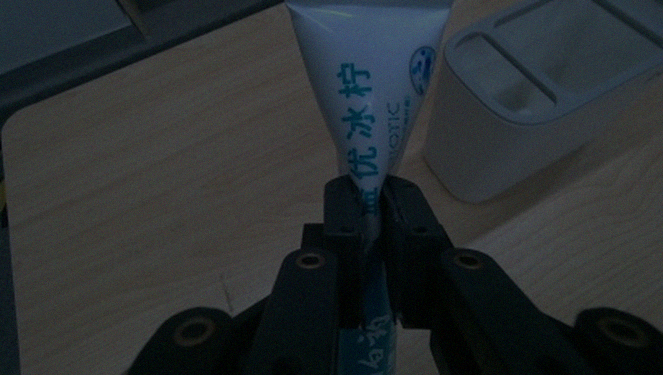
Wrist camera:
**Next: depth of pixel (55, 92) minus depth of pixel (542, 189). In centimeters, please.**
87.9

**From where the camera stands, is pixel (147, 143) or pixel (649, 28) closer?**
pixel (649, 28)

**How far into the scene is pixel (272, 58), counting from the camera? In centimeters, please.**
36.2

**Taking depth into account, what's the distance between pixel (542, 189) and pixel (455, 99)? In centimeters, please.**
13.0

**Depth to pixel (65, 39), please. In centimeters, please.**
113.1

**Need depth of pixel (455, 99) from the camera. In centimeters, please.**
20.8

